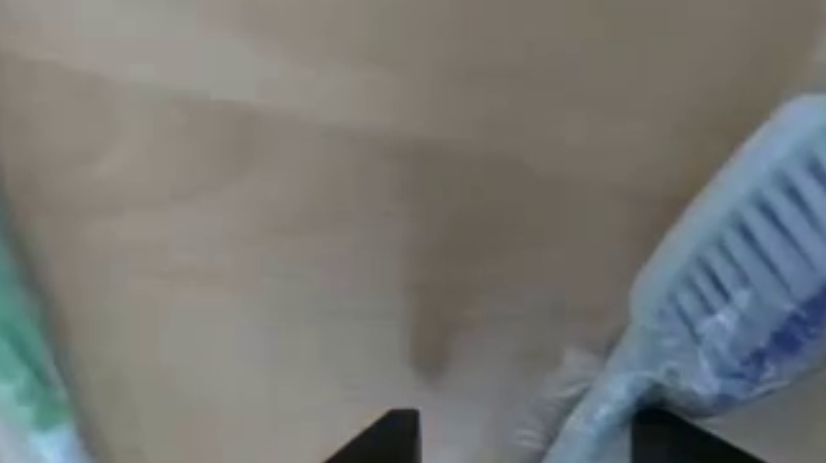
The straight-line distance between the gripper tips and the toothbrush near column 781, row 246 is 40 mm.
